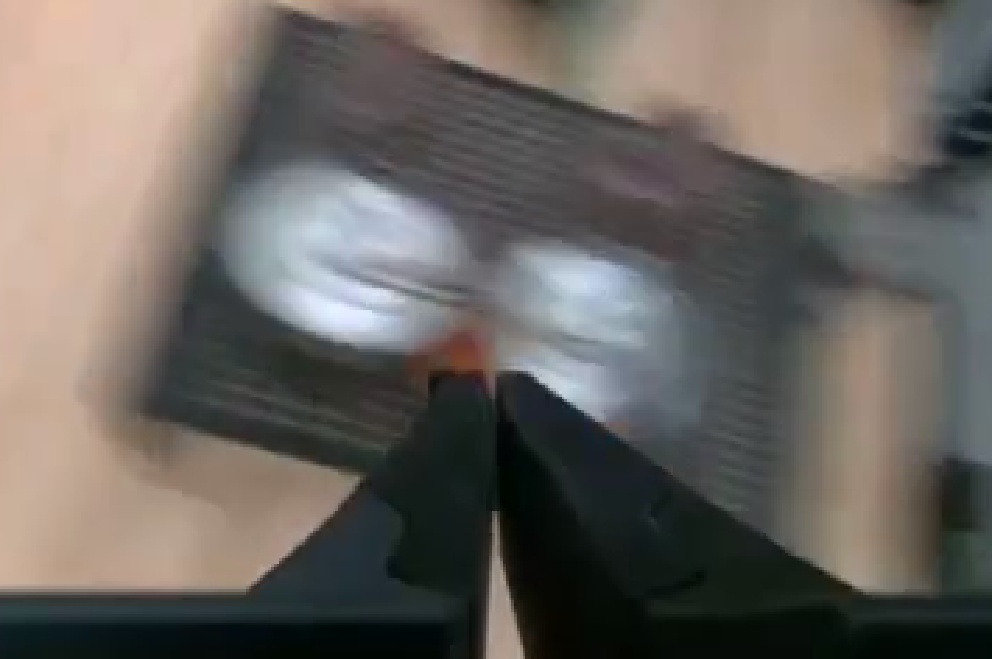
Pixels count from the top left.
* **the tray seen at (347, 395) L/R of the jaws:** Left
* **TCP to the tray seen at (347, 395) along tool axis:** 26 cm
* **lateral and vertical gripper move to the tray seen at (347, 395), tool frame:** Left by 4 cm, down by 13 cm
